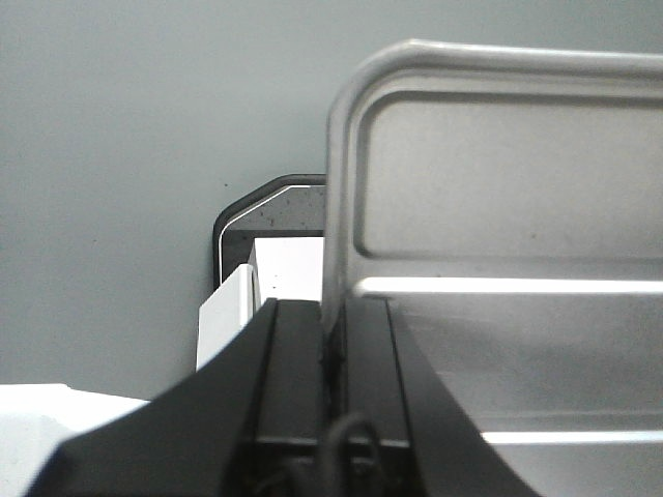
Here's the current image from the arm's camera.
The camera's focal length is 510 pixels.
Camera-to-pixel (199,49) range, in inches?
roughly 37.2 in

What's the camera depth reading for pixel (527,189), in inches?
roughly 4.7 in

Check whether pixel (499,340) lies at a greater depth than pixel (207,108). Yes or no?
no

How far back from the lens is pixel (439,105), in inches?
roughly 4.4 in

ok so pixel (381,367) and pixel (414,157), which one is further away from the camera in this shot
pixel (414,157)

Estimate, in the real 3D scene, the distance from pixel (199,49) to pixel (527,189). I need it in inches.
roughly 36.4 in

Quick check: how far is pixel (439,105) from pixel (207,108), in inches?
roughly 32.6 in

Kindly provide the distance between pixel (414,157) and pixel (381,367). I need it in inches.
roughly 1.9 in

